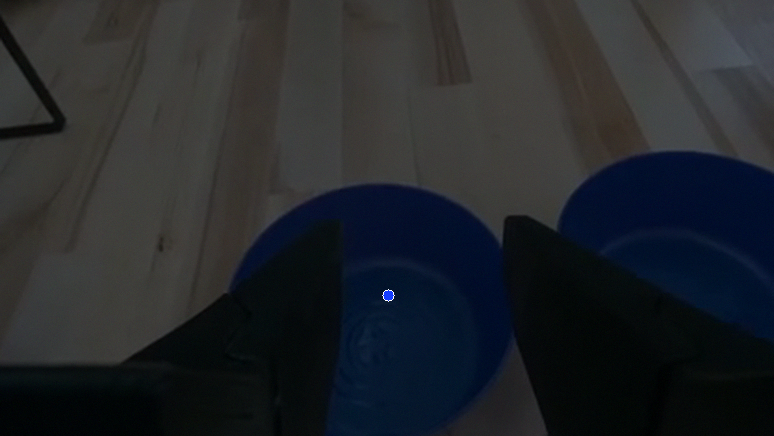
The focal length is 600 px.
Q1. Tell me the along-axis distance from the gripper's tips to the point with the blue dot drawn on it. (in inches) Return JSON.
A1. {"value_in": 6.2}

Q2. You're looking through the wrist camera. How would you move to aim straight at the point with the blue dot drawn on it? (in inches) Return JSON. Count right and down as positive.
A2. {"right_in": -0.1, "down_in": 4.6}

